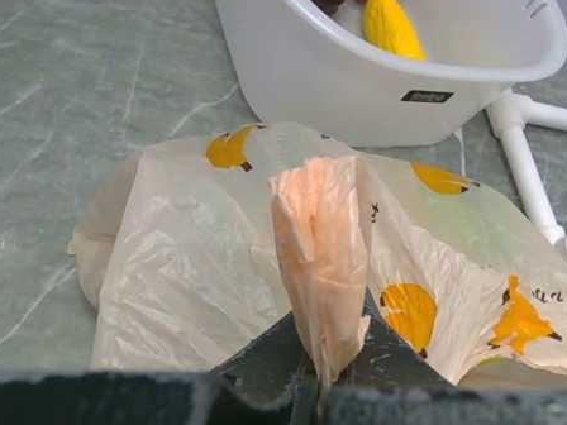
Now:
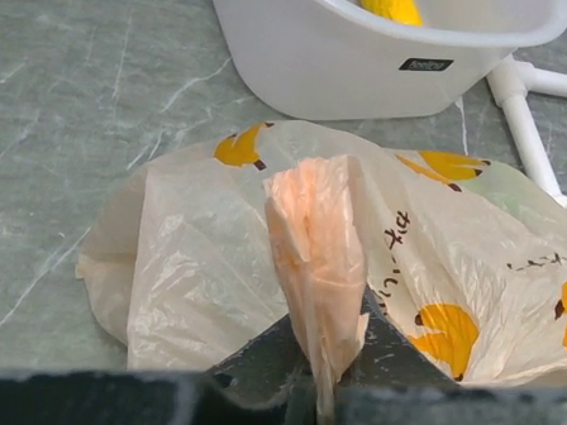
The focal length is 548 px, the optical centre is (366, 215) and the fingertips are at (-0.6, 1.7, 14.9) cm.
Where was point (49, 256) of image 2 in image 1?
[57, 272]
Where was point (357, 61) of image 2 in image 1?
[361, 91]
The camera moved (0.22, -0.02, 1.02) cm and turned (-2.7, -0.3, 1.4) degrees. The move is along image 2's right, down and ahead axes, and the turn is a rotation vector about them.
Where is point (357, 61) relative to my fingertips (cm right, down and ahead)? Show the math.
Match in image 1: (361, 91)
Lens distortion: small
Corrected for the turn = (361, 91) rotated by (2.7, 0.3, -1.4) degrees = (360, 64)
Shift in x = 360 - 357 = 3 px, too small to triangulate
Depth ≈ 38.0 cm
Right of the camera = (x - centre x) * depth / focal length = (357 - 366) * 38.0 / 548 = -0.6 cm
Down from the camera = (y - centre y) * depth / focal length = (61 - 215) * 38.0 / 548 = -10.7 cm
Offset = (right, down, depth) - fingertips = (-0.6, -10.7, 38.0) - (-0.6, 1.7, 14.9) = (0.0, -12.4, 23.1) cm
Is that point where the fingertips would close? no
